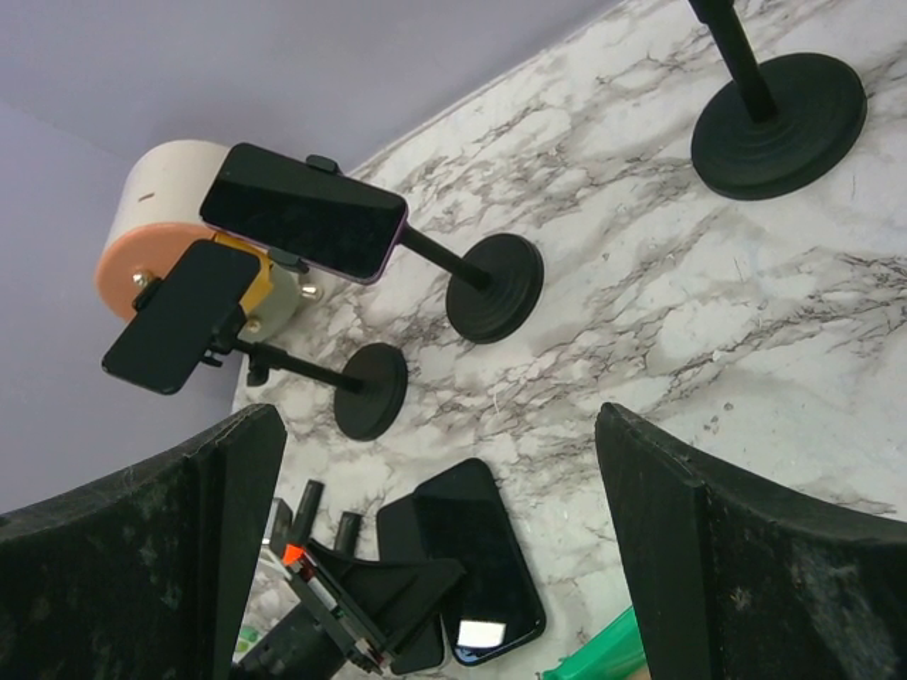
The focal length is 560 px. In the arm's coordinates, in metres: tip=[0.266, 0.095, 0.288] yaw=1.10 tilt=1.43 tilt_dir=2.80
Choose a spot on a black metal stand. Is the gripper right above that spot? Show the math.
Black metal stand: at (780, 126)
Spot straight below the gripper: (760, 542)
Gap right in the image ~ 0.090 m
Gap up in the image ~ 0.261 m
Image right, in the arm's axes = (cos(yaw), sin(yaw)) = (cos(1.10), sin(1.10)) = (0.454, 0.891)
Image up, in the arm's axes = (-sin(yaw), cos(yaw)) = (-0.891, 0.454)
Move = gap right * image right + gap up * image up = 0.090 * (0.454, 0.891) + 0.261 * (-0.891, 0.454) = (-0.192, 0.199) m
Goal = tip + move = (0.266, 0.095) + (-0.192, 0.199) = (0.074, 0.294) m
Distance to move = sqrt((-0.192)**2 + 0.199**2) = 0.277 m
Lined up (within 0.02 m)? 0.277 >= 0.02, so no
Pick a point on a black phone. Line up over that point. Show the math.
Black phone: at (162, 346)
Spot straight below the gripper: (760, 542)
Gap right in the image ~ -0.343 m
Gap up in the image ~ 0.164 m
Image right, in the arm's axes = (cos(yaw), sin(yaw)) = (cos(1.10), sin(1.10)) = (0.454, 0.891)
Image up, in the arm's axes = (-sin(yaw), cos(yaw)) = (-0.891, 0.454)
Move = gap right * image right + gap up * image up = -0.343 * (0.454, 0.891) + 0.164 * (-0.891, 0.454) = (-0.302, -0.231) m
Goal = tip + move = (0.266, 0.095) + (-0.302, -0.231) = (-0.036, -0.136) m
Distance to move = sqrt((-0.302)**2 + (-0.231)**2) = 0.380 m
Lined up already (within 0.02 m)? 0.380 >= 0.02, so no
